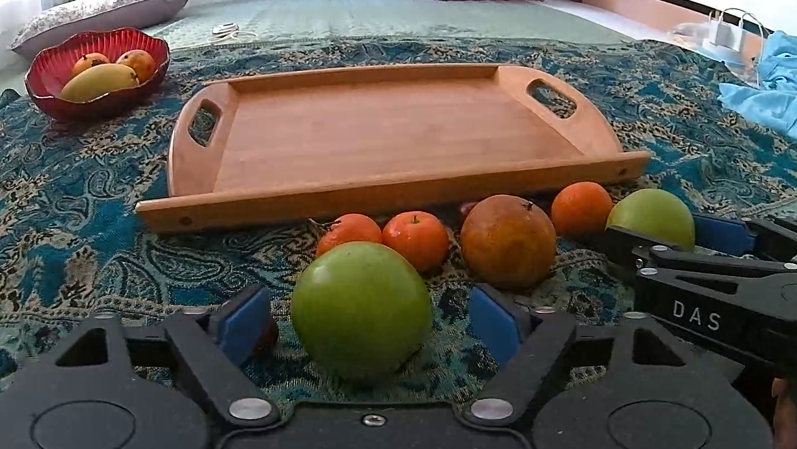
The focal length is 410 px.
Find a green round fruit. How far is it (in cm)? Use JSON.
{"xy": [358, 306], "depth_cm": 14.1}
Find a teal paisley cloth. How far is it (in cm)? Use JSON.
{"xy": [39, 238], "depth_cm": 22.1}
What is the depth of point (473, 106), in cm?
39.5
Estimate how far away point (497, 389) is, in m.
0.07
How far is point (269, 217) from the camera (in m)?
0.24
